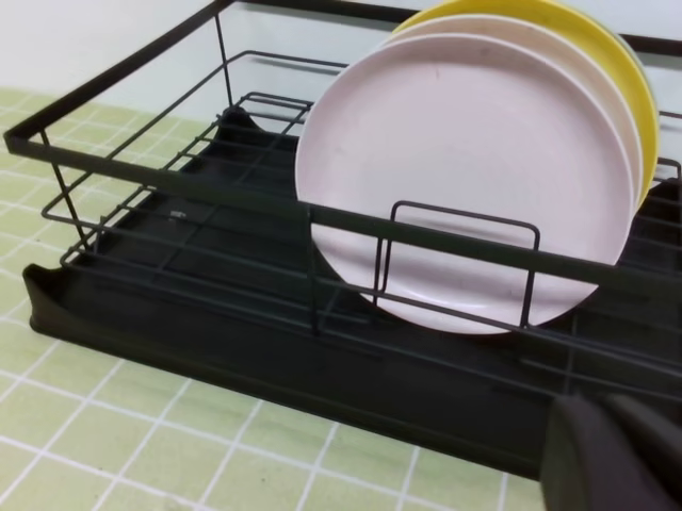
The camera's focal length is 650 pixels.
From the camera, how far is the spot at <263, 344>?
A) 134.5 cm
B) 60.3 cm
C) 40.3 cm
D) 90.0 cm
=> C
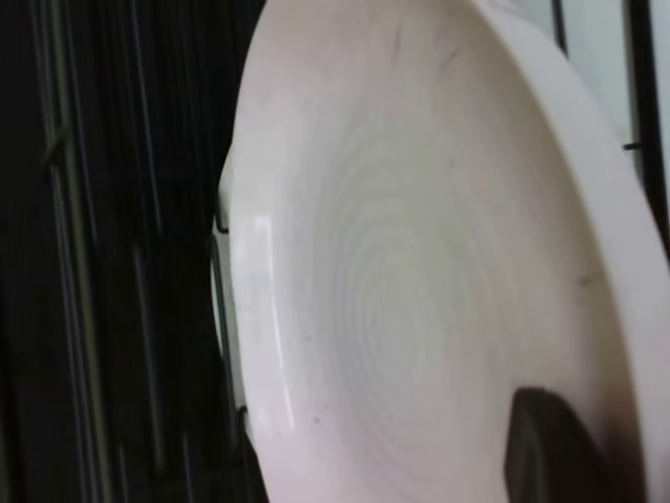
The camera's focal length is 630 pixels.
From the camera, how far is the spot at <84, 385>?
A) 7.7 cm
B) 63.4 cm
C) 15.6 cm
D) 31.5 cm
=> D
